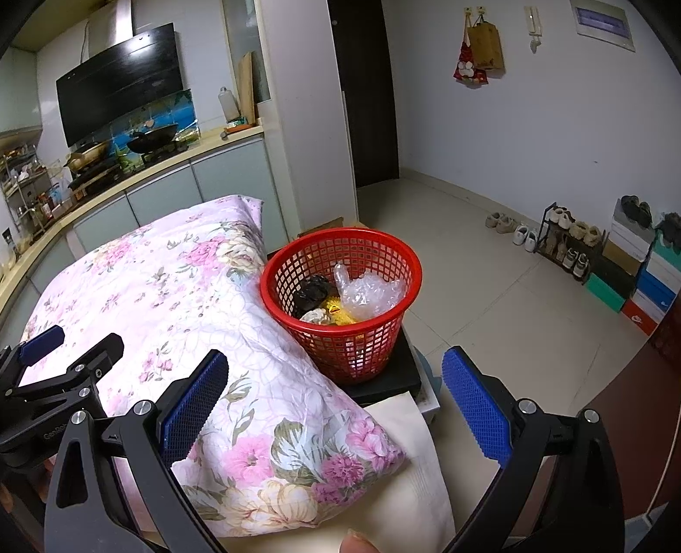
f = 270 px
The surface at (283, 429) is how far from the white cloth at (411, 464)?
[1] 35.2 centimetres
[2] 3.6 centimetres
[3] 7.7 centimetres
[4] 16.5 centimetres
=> 4
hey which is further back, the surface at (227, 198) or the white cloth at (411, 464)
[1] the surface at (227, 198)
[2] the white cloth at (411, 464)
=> 1
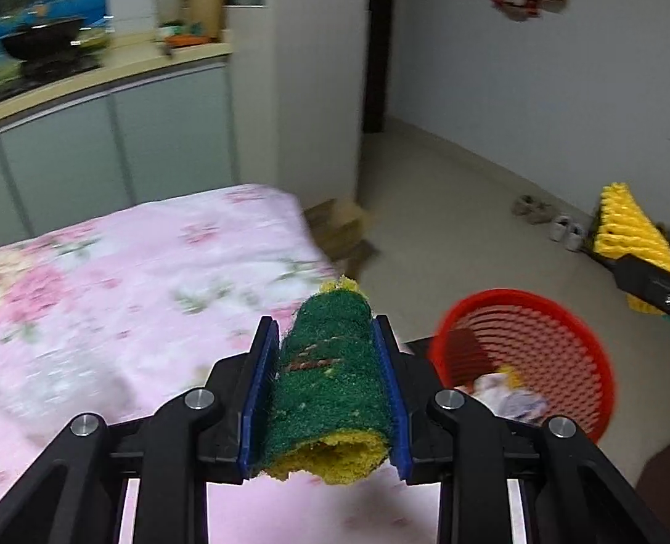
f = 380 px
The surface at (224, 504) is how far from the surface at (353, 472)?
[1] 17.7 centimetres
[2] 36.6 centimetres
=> 1
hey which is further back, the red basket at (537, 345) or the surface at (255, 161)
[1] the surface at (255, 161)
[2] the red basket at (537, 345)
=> 1
